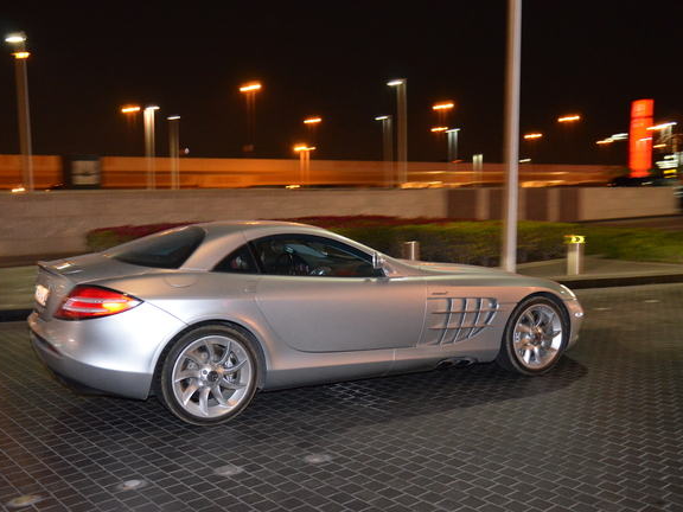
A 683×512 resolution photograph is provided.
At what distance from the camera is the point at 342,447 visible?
4.90 meters

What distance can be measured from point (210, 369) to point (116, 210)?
1573 cm

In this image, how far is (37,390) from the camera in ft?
20.5

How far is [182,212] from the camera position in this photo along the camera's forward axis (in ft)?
69.4

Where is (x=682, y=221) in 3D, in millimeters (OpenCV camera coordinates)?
(14709, -1510, 32302)

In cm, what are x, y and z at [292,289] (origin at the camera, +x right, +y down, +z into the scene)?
(-38, 26, 565)

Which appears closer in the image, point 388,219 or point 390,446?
point 390,446

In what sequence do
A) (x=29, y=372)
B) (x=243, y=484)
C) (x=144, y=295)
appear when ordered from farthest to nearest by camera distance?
(x=29, y=372) > (x=144, y=295) > (x=243, y=484)

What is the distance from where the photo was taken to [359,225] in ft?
52.8

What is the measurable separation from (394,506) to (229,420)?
1.85 meters

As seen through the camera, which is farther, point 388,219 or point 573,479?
point 388,219

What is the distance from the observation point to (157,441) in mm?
5024

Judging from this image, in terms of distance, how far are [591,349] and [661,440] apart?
305 centimetres

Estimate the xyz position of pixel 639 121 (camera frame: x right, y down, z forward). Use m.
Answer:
(23.31, -10.52, 58.47)

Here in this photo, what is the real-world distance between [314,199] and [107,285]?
1876 cm

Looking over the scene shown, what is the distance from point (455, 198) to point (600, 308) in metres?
17.4

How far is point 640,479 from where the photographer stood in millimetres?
4368

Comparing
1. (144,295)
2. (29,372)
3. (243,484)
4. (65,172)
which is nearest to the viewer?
(243,484)

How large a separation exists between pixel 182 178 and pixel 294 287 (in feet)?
91.1

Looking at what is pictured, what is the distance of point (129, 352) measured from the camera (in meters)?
5.07

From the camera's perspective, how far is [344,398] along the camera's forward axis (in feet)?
20.1

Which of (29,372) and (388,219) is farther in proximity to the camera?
(388,219)

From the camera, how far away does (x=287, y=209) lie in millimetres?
23039
